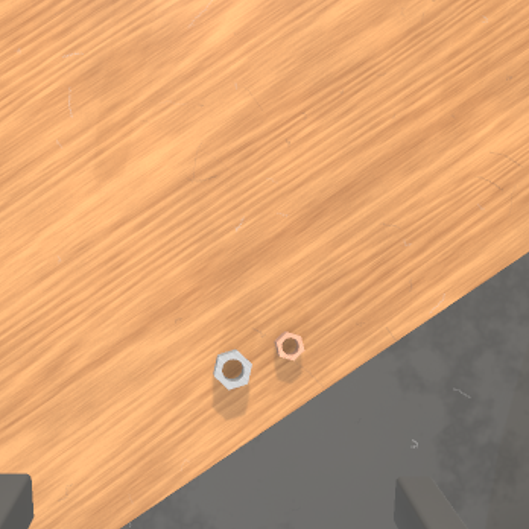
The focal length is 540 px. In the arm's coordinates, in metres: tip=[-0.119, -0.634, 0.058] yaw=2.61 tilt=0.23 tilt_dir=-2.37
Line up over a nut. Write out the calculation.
Nut: pixel (240, 377)
Spot straight below the gripper: (203, 446)
Offset right in the image ≈ 0.013 m
Offset up in the image ≈ 0.026 m
Image right, in the arm's axes = (cos(yaw), sin(yaw)) = (cos(2.61), sin(2.61)) = (-0.862, 0.507)
Image up, in the arm's axes = (-sin(yaw), cos(yaw)) = (-0.507, -0.862)
Move = offset right · image right + offset up · image up = 0.013 · (-0.862, 0.507) + 0.026 · (-0.507, -0.862) = (-0.024, -0.016) m
New position = tip + move = (-0.119, -0.634) + (-0.024, -0.016) = (-0.143, -0.650) m
Distance to move = √((-0.024)² + (-0.016)²) = 0.029 m
Lined up to begin with (within 0.02 m)? 0.029 ≥ 0.02, so no
